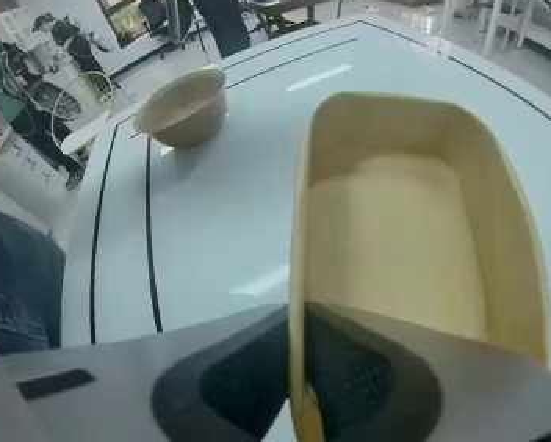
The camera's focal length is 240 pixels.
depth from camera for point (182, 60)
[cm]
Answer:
278.7cm
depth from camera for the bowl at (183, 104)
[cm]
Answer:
27.4cm
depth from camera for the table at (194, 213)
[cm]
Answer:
20.9cm
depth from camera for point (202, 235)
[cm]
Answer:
19.5cm
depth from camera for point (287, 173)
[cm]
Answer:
20.3cm
